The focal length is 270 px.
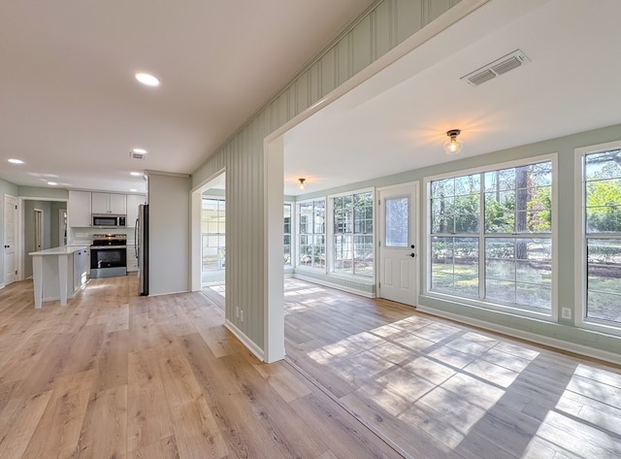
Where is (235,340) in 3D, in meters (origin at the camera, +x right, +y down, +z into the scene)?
(-0.89, 1.31, 3.20)

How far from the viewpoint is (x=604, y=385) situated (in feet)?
7.51

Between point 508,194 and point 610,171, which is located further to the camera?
point 508,194

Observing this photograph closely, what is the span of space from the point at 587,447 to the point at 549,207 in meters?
2.64

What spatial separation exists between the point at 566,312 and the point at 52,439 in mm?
4755

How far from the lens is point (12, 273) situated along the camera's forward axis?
645 cm

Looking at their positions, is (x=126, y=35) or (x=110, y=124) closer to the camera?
(x=126, y=35)

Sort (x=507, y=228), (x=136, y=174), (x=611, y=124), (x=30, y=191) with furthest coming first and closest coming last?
(x=30, y=191) > (x=136, y=174) > (x=507, y=228) > (x=611, y=124)

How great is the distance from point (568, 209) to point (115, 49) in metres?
4.56

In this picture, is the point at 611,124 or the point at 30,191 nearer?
the point at 611,124

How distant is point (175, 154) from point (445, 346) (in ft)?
15.0

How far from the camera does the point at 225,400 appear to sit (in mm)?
2061

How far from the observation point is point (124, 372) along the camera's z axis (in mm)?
2461

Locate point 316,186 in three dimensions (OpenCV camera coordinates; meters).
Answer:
(0.15, -1.03, 6.49)

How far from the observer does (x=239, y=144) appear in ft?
10.8

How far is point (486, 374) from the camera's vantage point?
2469mm

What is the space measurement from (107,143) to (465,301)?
5.52 m

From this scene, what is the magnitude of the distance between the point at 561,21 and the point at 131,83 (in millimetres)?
2904

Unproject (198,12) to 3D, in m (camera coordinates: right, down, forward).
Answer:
(-0.62, -1.21, 1.50)

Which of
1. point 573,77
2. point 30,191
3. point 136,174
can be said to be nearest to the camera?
point 573,77

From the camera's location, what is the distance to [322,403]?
204cm

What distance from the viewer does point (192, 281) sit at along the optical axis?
563 centimetres

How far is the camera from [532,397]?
2.12 metres
